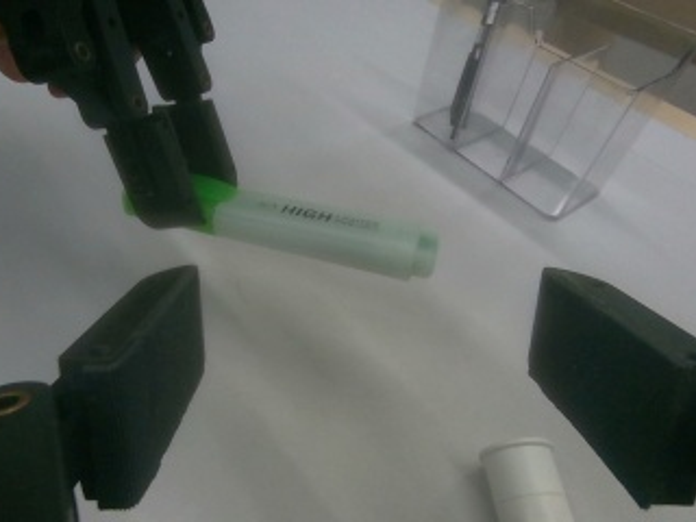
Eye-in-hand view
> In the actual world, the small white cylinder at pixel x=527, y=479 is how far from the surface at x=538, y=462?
The distance is about 7 millimeters.
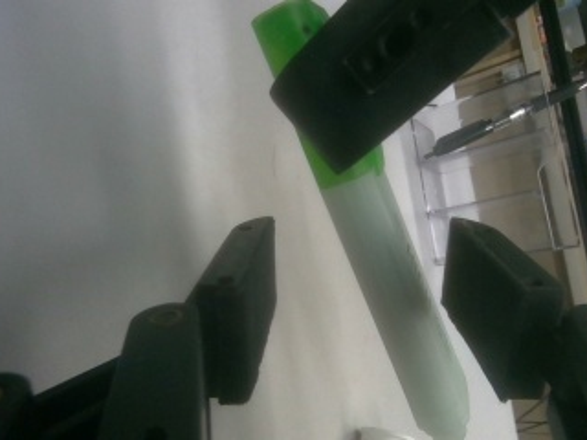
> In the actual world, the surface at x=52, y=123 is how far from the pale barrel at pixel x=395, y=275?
The distance is about 95 millimeters.
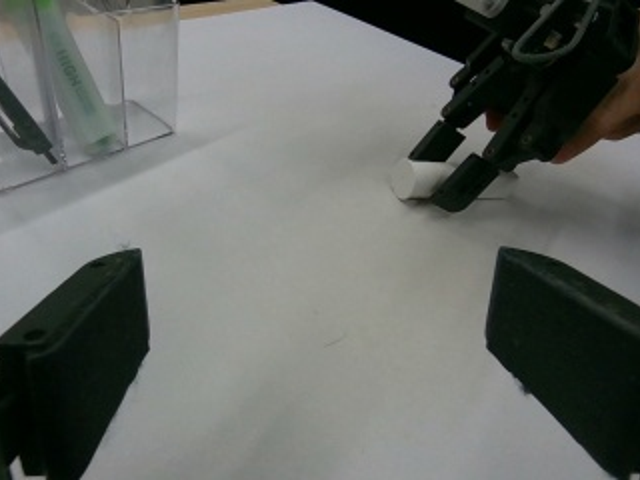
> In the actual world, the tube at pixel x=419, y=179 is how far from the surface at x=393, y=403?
The distance is about 152 millimeters.
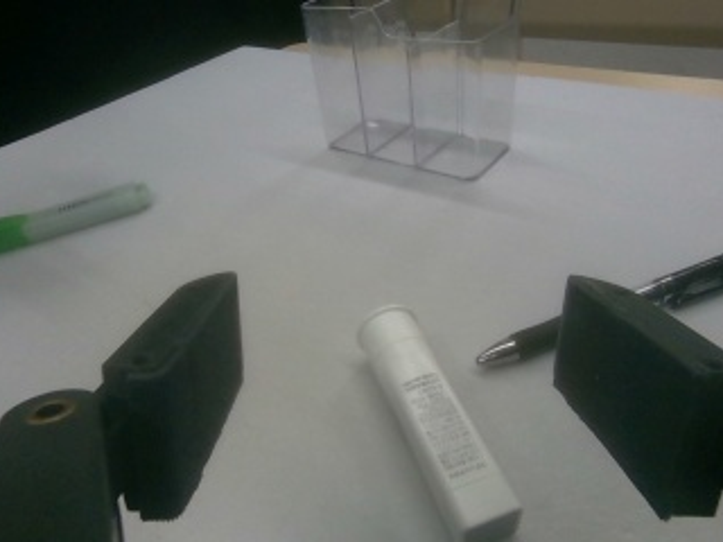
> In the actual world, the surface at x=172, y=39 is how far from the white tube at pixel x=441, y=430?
The distance is about 862 millimeters.
